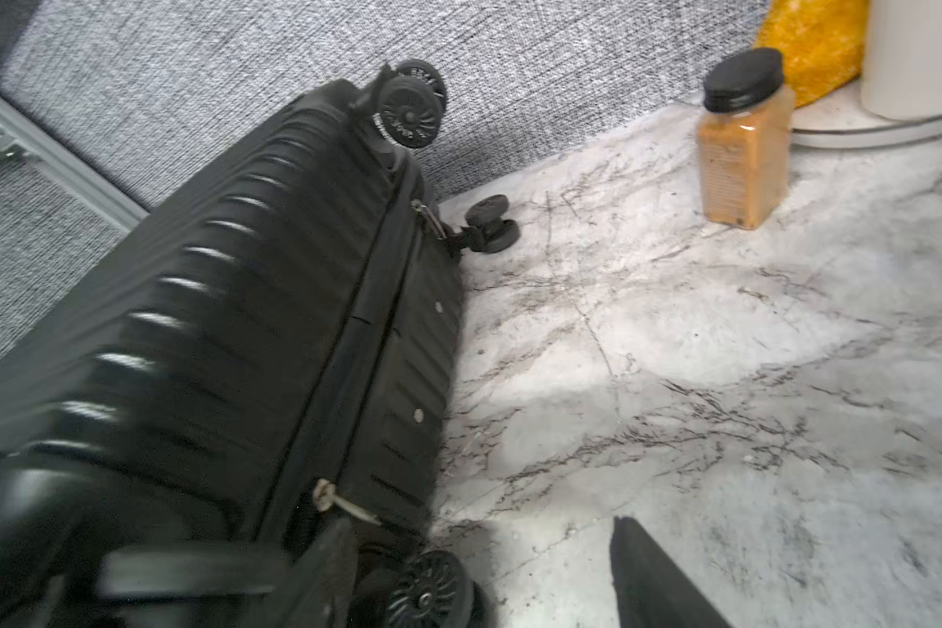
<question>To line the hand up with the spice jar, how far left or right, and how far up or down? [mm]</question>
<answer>168 mm right, then 73 mm up</answer>
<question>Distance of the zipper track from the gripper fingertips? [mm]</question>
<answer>175 mm</answer>
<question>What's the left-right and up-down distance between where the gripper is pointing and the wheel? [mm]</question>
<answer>34 mm left, then 135 mm down</answer>
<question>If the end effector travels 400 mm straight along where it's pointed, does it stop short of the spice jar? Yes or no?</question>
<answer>no</answer>
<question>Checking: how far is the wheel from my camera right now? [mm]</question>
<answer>212 mm</answer>
